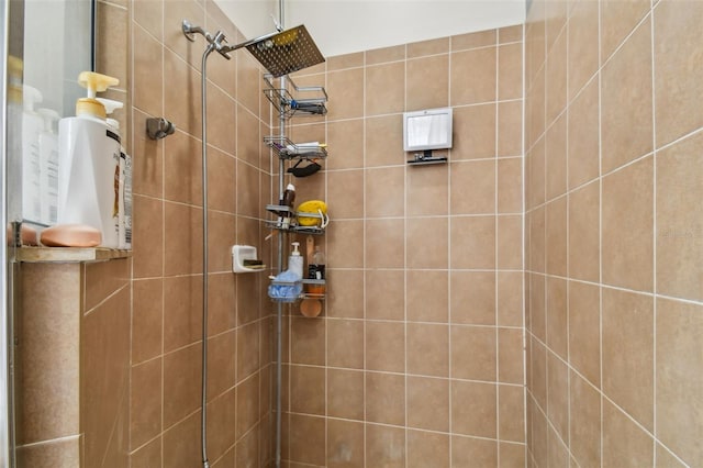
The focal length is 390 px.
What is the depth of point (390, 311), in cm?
158.2
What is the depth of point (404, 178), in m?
1.581
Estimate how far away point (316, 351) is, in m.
1.660
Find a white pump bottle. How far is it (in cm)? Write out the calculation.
Position in the image: (89, 164)
Endpoints: (87, 71), (102, 245)
Size in the image = √((102 − 87)² + (245 − 71)²) = 175 px
Real size ≈ 28.0 cm
Distance = focal length × real size / size in the image = 390 × 28.0 / 175 = 62.4 cm
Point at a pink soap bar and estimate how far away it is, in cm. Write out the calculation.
Position in the image: (71, 236)
Endpoints: (42, 235), (101, 236)
Size in the image = √((101 − 42)² + (236 − 235)²) = 59 px
Real size ≈ 8.4 cm
Distance = focal length × real size / size in the image = 390 × 8.4 / 59 = 55.5 cm
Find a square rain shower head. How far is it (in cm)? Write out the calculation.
Position in the image: (286, 51)
Endpoints: (247, 49), (319, 51)
Size in the image = √((319 − 247)² + (51 − 49)²) = 72 px
Real size ≈ 21.9 cm
Distance = focal length × real size / size in the image = 390 × 21.9 / 72 = 118.6 cm
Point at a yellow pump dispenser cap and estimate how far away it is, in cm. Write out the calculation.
Position in the image: (92, 90)
Endpoints: (87, 114), (99, 74)
Size in the image = √((99 − 87)² + (114 − 74)²) = 42 px
Real size ≈ 7.3 cm
Distance = focal length × real size / size in the image = 390 × 7.3 / 42 = 67.8 cm
